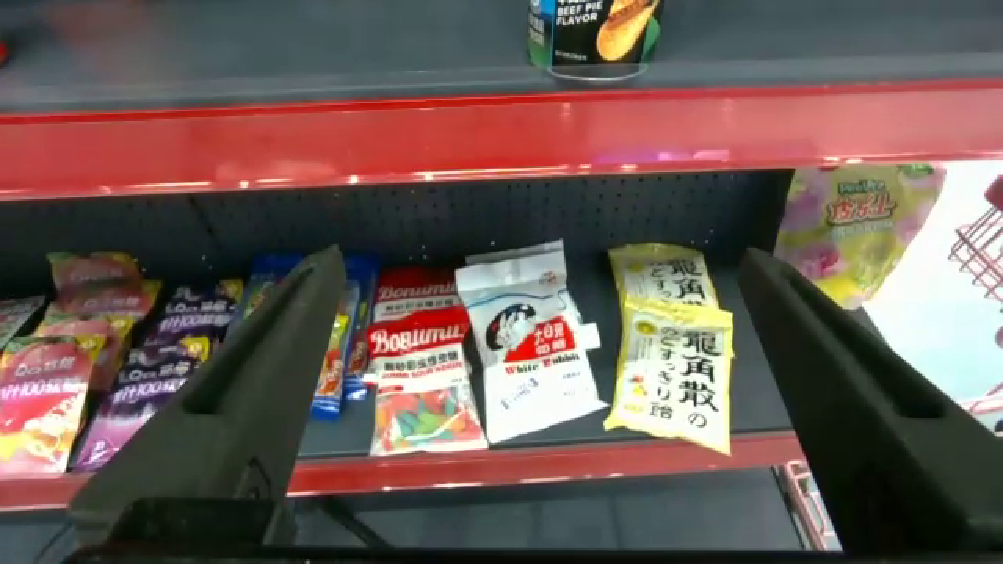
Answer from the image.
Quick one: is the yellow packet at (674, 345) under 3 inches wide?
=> no
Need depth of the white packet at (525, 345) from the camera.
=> 0.611 metres
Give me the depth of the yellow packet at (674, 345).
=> 0.630 metres
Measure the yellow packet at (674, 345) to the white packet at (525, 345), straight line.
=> 0.184 metres
